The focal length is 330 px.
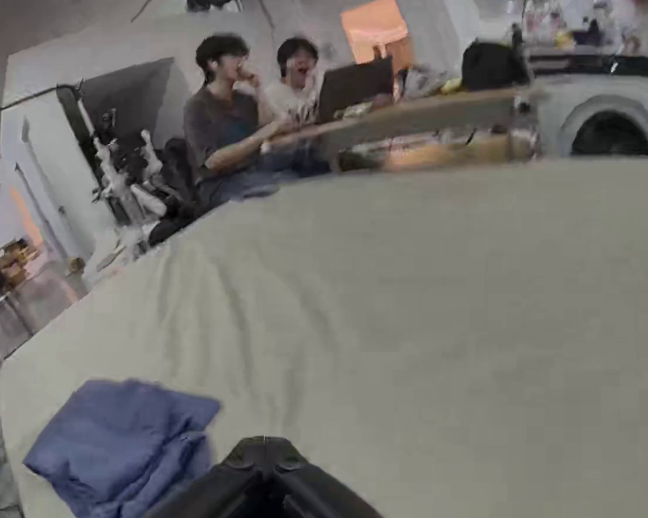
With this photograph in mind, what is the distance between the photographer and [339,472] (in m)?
0.219

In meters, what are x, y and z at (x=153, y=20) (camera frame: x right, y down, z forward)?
(-2.294, -3.655, 3.716)

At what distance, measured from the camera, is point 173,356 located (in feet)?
1.330

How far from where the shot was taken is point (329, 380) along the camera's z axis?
30.9 cm

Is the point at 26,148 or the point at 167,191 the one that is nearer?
the point at 167,191

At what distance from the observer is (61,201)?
3.678 meters

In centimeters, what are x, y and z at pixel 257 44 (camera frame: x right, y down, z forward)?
(-100.2, -384.6, 514.3)

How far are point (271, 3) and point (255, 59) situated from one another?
1193mm

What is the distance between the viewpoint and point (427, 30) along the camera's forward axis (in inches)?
184.75

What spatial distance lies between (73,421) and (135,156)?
3014 millimetres

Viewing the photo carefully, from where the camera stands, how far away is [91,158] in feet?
10.746

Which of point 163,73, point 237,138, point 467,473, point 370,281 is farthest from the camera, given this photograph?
point 163,73

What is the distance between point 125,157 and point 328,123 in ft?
7.698

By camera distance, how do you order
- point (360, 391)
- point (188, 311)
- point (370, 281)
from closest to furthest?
point (360, 391) < point (370, 281) < point (188, 311)

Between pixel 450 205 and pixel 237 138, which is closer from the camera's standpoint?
pixel 450 205

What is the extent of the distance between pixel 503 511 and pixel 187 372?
362 millimetres

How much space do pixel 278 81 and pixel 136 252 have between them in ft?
7.353

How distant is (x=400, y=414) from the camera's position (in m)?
0.255

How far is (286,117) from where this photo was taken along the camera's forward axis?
1.321m

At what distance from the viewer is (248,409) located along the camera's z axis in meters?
0.298

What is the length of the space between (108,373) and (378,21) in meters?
6.459

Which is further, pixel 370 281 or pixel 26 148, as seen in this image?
pixel 26 148

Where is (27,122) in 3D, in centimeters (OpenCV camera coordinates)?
(-383.6, -202.9, 304.9)
